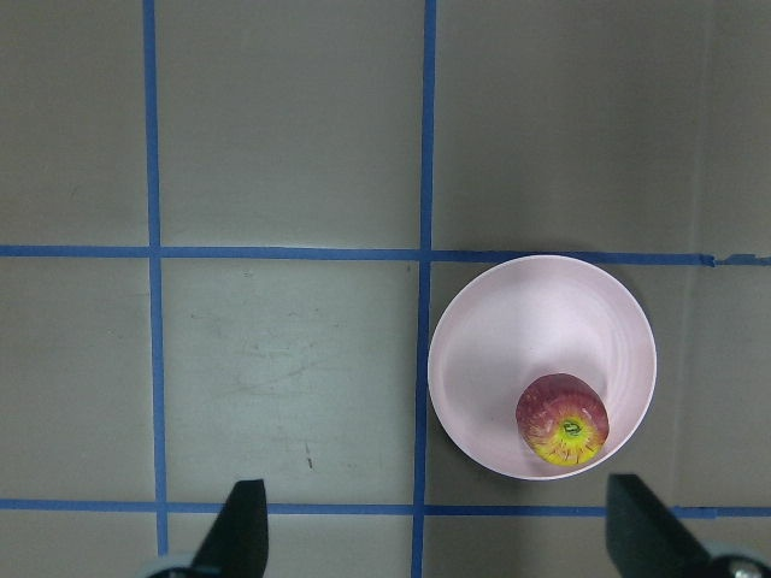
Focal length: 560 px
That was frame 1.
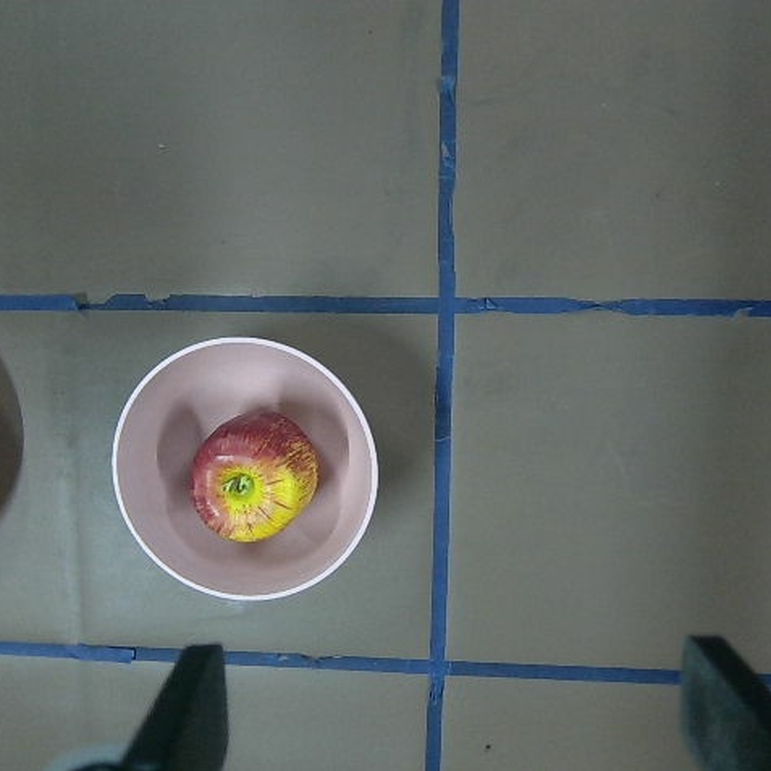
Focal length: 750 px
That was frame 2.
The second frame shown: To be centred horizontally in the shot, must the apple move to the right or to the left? right
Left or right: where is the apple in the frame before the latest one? right
